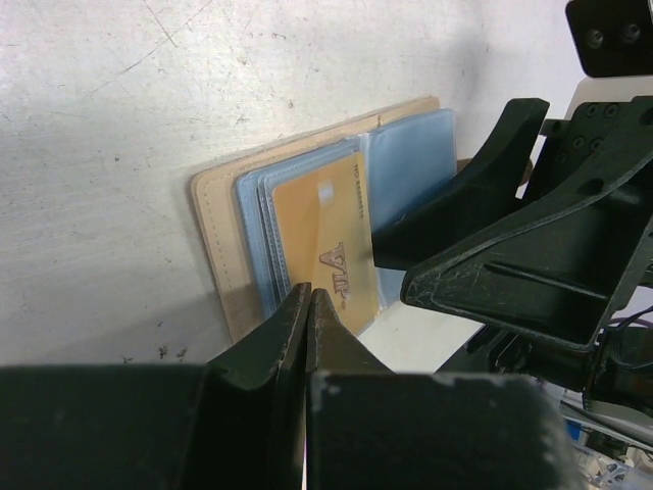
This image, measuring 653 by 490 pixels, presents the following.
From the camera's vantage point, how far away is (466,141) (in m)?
0.270

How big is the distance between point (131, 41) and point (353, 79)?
3.83 inches

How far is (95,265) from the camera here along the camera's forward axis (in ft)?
0.378

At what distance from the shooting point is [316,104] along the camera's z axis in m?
0.166

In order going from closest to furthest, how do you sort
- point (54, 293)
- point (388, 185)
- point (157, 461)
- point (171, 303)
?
point (157, 461), point (54, 293), point (171, 303), point (388, 185)

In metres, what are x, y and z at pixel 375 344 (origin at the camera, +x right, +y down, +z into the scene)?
(0.030, 0.055, 0.232)

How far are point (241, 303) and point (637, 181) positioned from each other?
0.518ft

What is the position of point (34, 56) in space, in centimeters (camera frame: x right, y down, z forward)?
(-7.1, -4.7, 9.7)

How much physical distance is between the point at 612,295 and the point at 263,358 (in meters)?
0.143

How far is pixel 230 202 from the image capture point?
14.4 cm

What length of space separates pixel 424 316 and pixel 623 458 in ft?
2.392

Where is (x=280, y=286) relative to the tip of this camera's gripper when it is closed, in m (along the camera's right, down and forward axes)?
(-0.012, -0.003, 0.008)

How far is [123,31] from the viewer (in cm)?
11.0

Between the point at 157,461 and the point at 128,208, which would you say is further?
the point at 128,208

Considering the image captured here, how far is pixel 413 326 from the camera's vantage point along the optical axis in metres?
0.262

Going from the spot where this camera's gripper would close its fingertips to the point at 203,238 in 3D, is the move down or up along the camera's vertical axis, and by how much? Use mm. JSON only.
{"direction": "up", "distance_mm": 21}

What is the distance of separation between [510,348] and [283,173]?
342 mm

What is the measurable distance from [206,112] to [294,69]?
0.142 feet

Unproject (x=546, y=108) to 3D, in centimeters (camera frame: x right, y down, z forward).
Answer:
(11.5, -7.3, 20.5)

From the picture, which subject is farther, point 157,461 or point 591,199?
point 591,199

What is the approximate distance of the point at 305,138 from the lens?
6.49 inches

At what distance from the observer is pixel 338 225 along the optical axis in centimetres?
17.3

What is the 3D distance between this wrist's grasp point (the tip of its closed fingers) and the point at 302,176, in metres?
0.045

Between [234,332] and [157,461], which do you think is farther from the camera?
[234,332]

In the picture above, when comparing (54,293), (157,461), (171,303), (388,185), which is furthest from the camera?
(388,185)

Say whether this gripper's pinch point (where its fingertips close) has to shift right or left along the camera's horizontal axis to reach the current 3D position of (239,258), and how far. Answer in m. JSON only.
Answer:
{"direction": "left", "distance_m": 0.027}

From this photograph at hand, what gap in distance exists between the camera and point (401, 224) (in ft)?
0.655
